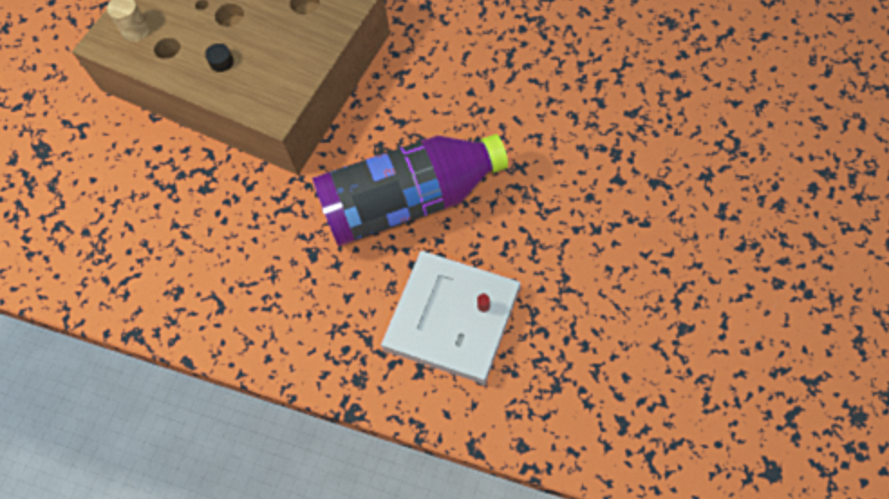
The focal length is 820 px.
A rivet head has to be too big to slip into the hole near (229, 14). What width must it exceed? around 0.026 metres
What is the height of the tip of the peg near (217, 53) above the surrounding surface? around 0.012 metres
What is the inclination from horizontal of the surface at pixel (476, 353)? around 0 degrees
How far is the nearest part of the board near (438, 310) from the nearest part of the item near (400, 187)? around 0.026 metres
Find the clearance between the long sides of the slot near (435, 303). around 0.013 metres
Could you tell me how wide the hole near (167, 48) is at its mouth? around 0.023 metres
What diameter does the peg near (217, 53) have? around 0.021 metres
